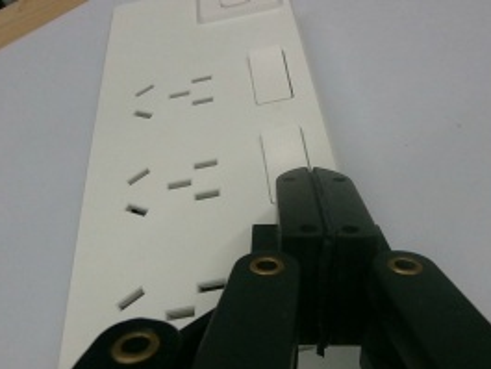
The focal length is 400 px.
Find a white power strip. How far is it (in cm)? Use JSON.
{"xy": [208, 117], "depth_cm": 15.0}
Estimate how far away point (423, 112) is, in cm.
16.9
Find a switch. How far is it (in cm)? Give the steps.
Pixel: (265, 60)
Edges: (252, 78), (285, 71)
Size in the image = sqrt((285 - 252)^2 + (78 - 71)^2) = 34 px
Physical size ≈ 1.3 cm
Depth = focal length * physical size / size in the image = 400 * 1.3 / 34 = 15.3 cm
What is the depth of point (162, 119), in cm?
15.3
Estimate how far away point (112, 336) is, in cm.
6.3
